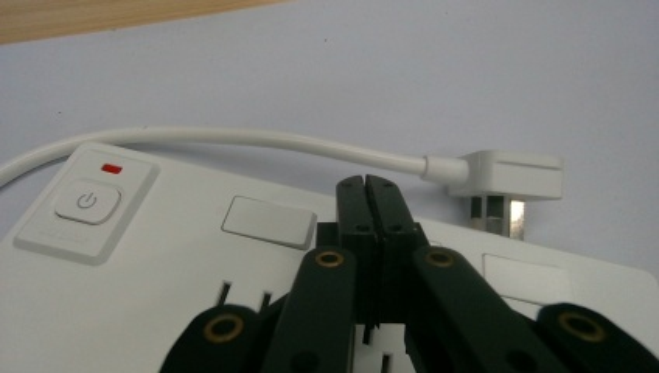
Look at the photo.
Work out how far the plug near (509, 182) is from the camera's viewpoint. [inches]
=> The camera is 4.9 inches from the plug near (509, 182).
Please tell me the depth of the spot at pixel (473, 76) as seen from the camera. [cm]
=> Close to 20.7 centimeters.
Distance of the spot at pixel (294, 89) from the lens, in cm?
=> Maybe 18.5 centimeters.
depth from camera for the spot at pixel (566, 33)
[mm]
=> It's roughly 244 millimeters from the lens.
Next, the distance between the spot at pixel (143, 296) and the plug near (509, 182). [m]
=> approx 0.128 meters
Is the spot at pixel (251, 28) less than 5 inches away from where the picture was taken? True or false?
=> False.
